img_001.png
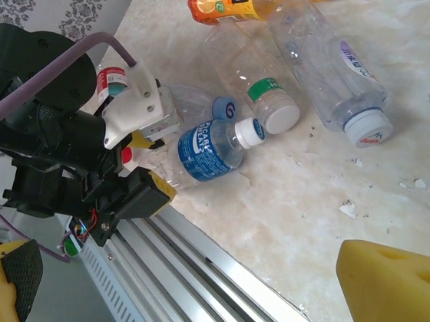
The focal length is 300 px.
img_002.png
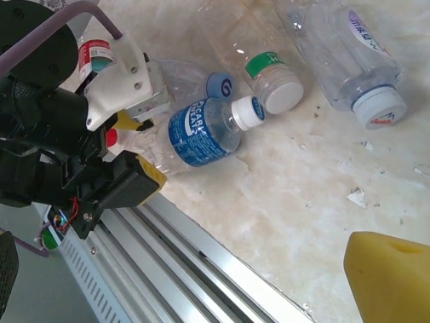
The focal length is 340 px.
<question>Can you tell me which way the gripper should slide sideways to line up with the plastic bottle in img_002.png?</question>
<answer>right</answer>
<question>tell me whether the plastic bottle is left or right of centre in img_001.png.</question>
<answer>right</answer>
